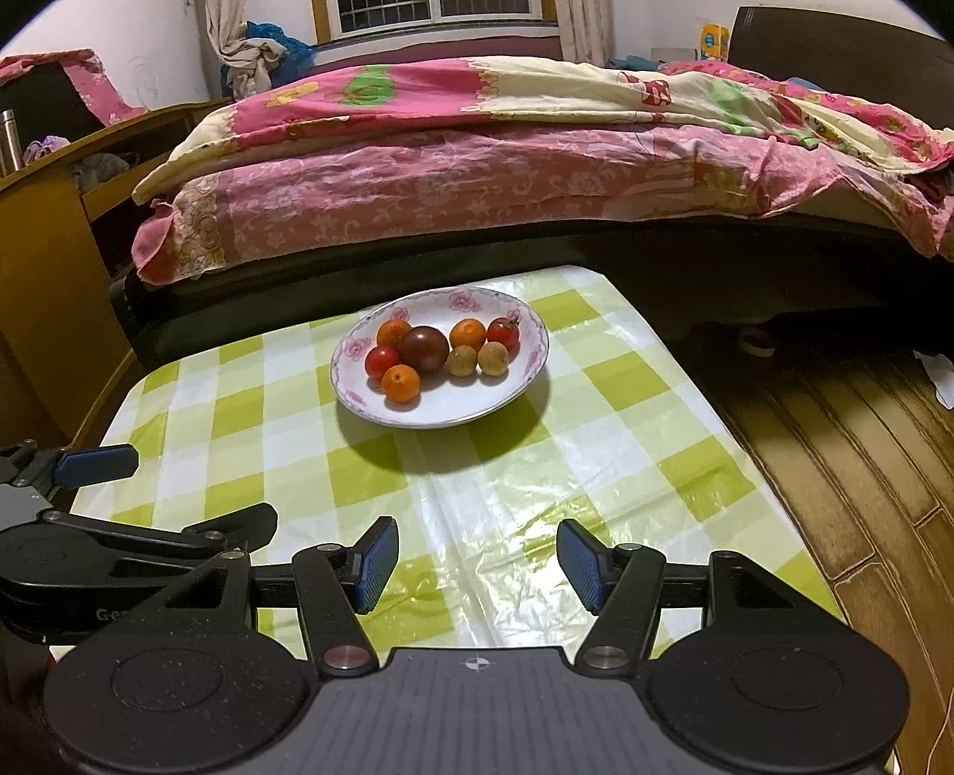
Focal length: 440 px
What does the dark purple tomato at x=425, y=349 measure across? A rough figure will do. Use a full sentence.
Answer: Edge to edge, the dark purple tomato at x=425, y=349 spans 40 mm.
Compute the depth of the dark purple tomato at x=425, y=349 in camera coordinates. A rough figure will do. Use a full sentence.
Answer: The dark purple tomato at x=425, y=349 is at a depth of 345 mm.
